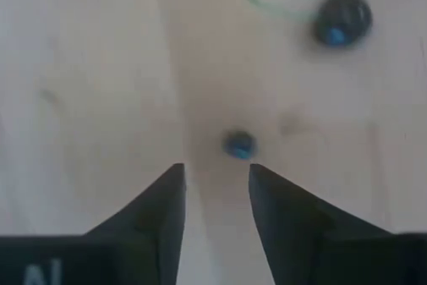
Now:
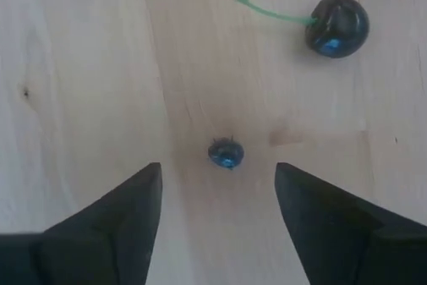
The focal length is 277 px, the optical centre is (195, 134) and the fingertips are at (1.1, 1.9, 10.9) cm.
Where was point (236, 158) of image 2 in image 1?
[250, 149]
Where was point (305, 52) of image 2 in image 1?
[312, 44]
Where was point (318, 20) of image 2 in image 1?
[323, 13]
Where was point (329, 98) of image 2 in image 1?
[336, 87]
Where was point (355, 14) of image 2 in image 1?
[358, 6]
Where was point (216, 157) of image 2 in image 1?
[230, 149]
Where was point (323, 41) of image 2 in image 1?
[327, 31]
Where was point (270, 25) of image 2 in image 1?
[279, 20]
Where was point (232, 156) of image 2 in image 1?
[247, 147]
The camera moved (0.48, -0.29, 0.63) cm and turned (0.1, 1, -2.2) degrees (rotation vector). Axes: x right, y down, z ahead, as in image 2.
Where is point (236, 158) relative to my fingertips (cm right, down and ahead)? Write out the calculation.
Match in image 1: (250, 149)
Lens distortion: small
Corrected for the turn = (250, 149) rotated by (-0.1, -1, 2.2) degrees = (244, 151)
Parallax in x = 244 - 236 = 8 px, too small to triangulate
Depth: about 12.1 cm
Right of the camera = (x - centre x) * depth / focal length = (236 - 195) * 12.1 / 277 = 1.8 cm
Down from the camera = (y - centre y) * depth / focal length = (158 - 134) * 12.1 / 277 = 1.0 cm
Offset = (right, down, depth) - fingertips = (1.8, 1.0, 12.1) - (1.1, 1.9, 10.9) = (0.7, -0.9, 1.2) cm
If I closed now, would that point be between the fingertips? maybe
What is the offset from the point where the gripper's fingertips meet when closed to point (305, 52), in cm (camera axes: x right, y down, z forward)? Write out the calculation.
Match in image 1: (312, 44)
Lens distortion: small
Corrected for the turn = (312, 44) rotated by (-0.1, -1, 2.2) degrees = (310, 50)
Parallax in x = 310 - 305 = 5 px, too small to triangulate
Depth: about 12.8 cm
Right of the camera = (x - centre x) * depth / focal length = (305 - 195) * 12.8 / 277 = 5.1 cm
Down from the camera = (y - centre y) * depth / focal length = (52 - 134) * 12.8 / 277 = -3.8 cm
Offset = (right, down, depth) - fingertips = (5.1, -3.8, 12.8) - (1.1, 1.9, 10.9) = (4.0, -5.7, 1.9) cm
If I closed now, would that point be between the fingertips? no
